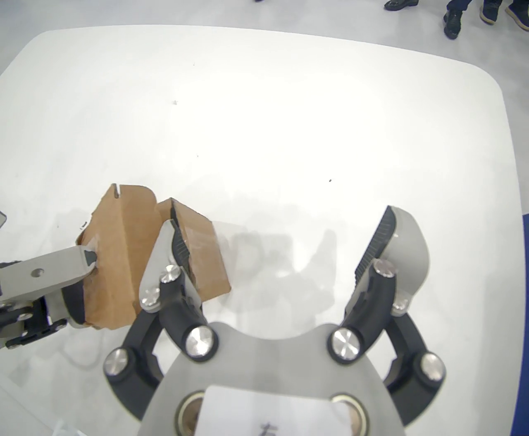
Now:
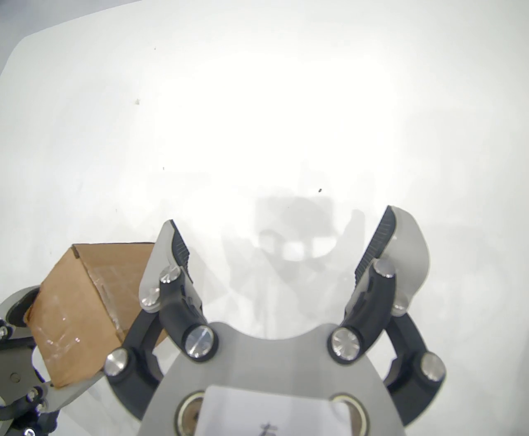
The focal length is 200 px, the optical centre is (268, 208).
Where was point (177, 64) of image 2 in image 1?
[215, 80]
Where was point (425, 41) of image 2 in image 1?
[399, 91]
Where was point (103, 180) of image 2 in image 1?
[133, 161]
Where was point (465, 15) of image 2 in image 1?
[426, 77]
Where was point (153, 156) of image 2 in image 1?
[188, 146]
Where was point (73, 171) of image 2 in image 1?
[99, 152]
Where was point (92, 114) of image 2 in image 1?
[126, 106]
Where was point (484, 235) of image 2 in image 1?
[443, 215]
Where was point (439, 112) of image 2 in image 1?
[408, 136]
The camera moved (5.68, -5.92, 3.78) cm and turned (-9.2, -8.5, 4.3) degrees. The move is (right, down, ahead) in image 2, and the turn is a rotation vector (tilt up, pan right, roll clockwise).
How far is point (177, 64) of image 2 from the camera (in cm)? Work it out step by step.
Same point in image 1: (215, 80)
Lens distortion: too large to triangulate
Depth ≈ 23.6 cm
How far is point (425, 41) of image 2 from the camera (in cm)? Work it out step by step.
Same point in image 1: (399, 91)
Lens distortion: too large to triangulate
Depth ≈ 17.3 cm
